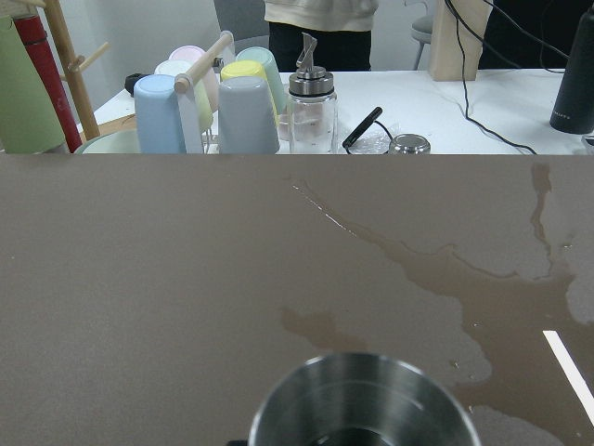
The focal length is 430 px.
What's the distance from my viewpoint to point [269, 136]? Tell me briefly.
Maybe 50.9 centimeters.

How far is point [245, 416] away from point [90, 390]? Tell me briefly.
Best guess: 8.8 centimeters.

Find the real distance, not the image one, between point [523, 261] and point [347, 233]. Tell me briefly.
Best guess: 12.9 centimeters.

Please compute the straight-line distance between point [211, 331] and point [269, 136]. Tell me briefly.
Around 29.8 centimeters.

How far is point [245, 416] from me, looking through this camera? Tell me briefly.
21.9 centimeters, roughly.

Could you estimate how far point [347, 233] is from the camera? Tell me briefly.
Approximately 34.4 centimeters.

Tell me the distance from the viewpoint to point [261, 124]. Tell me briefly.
I'd estimate 49.6 centimeters.

